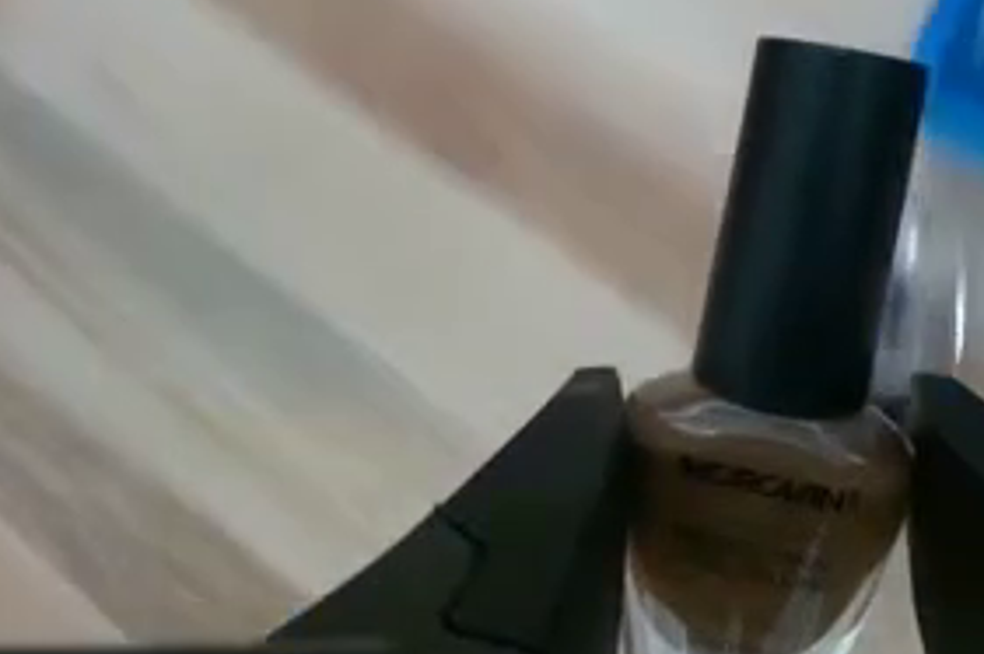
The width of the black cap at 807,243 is 1.5cm.
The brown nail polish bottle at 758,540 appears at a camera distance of 9.2cm.
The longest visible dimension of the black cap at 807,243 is 3.0cm.
